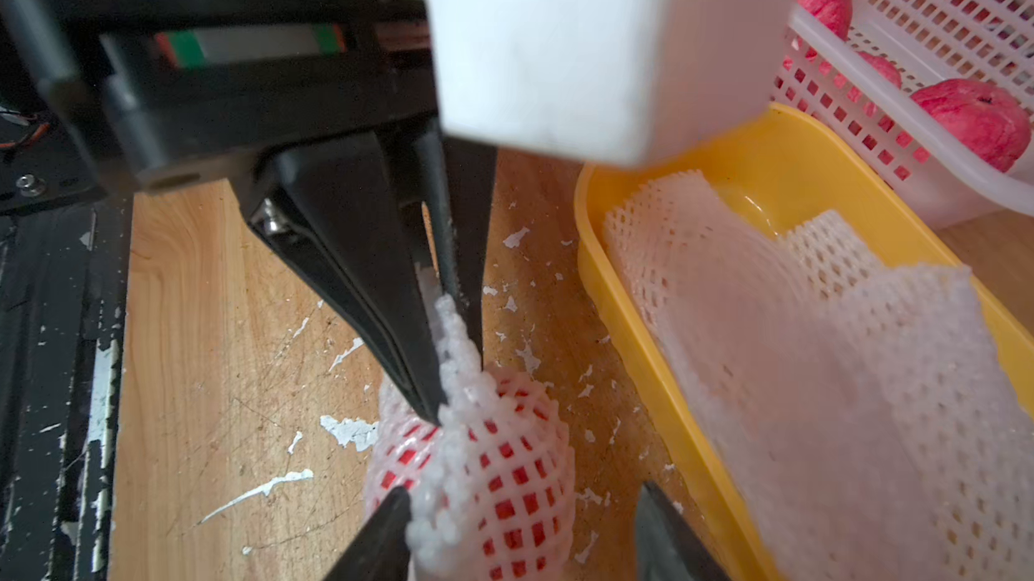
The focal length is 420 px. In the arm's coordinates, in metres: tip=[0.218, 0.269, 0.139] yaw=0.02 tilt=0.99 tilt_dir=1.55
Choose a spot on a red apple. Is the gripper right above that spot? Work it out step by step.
Red apple: pixel (520, 477)
Where the gripper would land: (525, 508)
Offset right in the image ≈ -0.001 m
Offset up in the image ≈ 0.006 m
Image right, in the arm's axes = (cos(yaw), sin(yaw)) = (cos(0.02), sin(0.02)) = (1.000, 0.020)
Image up, in the arm's axes = (-sin(yaw), cos(yaw)) = (-0.020, 1.000)
Move = offset right × image right + offset up × image up = -0.001 × (1.000, 0.020) + 0.006 × (-0.020, 1.000) = (-0.001, 0.006) m
New position = tip + move = (0.218, 0.269) + (-0.001, 0.006) = (0.217, 0.275) m
Distance to move = √((-0.001)² + 0.006²) = 0.006 m
Lined up (within 0.02 m)? 0.006 < 0.02, so yes
